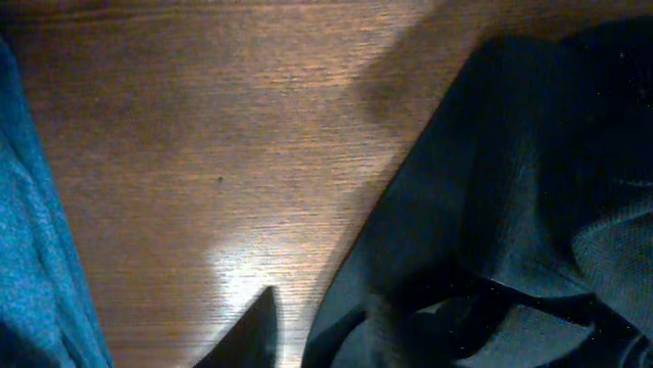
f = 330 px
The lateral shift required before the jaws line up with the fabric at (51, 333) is 130mm to the left.
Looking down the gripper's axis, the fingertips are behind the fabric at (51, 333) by 38mm.
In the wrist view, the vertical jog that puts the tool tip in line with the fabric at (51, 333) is 59mm down.
